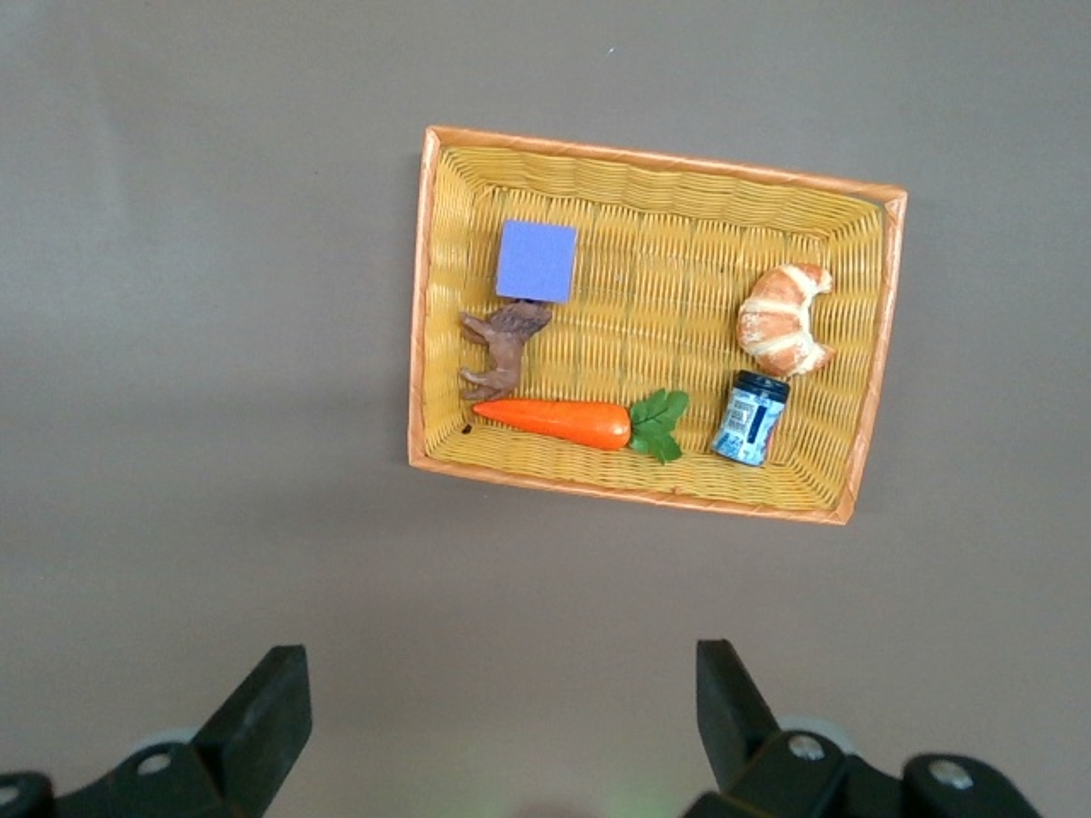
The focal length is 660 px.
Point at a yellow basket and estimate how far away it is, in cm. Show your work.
Location: (679, 234)
Opposite edges: (415, 298), (885, 357)
Size in pixels = √((885 − 415)² + (357 − 298)²) = 474 px
Real size ≈ 39.2 cm
Distance = focal length × real size ÷ size in pixels = 660 × 39.2 ÷ 474 = 54.6 cm
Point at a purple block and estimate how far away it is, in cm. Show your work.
Location: (536, 251)
Opposite edges: (532, 298), (540, 224)
Size in pixels = √((540 − 532)² + (298 − 224)²) = 74 px
Real size ≈ 6.0 cm
Distance = focal length × real size ÷ size in pixels = 660 × 6.0 ÷ 74 = 53.5 cm
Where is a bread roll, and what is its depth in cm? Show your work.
Location: (774, 316)
Opposite edges: (785, 264), (785, 377)
Size in pixels = 377 − 264 = 113 px
Real size ≈ 9.7 cm
Distance = focal length × real size ÷ size in pixels = 660 × 9.7 ÷ 113 = 56.7 cm
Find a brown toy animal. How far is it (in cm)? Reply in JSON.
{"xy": [508, 328], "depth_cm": 57.8}
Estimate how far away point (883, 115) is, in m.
0.572
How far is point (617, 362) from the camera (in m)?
0.613
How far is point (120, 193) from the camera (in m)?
0.597
